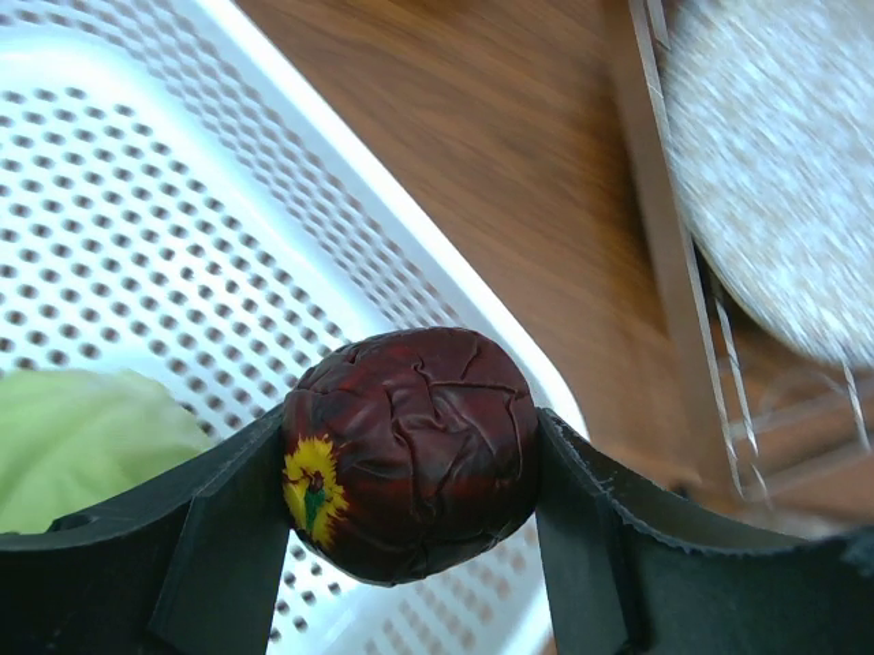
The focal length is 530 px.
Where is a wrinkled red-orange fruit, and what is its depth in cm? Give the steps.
Pixel: (411, 426)
Edges: (286, 476), (534, 435)
Size in pixels = √((534 − 286)² + (476 − 435)²) = 251 px
Real size ≈ 5.6 cm
Depth = focal length × real size / size in pixels = 530 × 5.6 / 251 = 11.8 cm
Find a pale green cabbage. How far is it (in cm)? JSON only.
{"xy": [86, 435], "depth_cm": 16.2}
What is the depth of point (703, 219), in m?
0.286
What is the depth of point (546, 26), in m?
0.330
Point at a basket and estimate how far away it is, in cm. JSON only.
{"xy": [205, 235], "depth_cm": 25.2}
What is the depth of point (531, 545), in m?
0.213
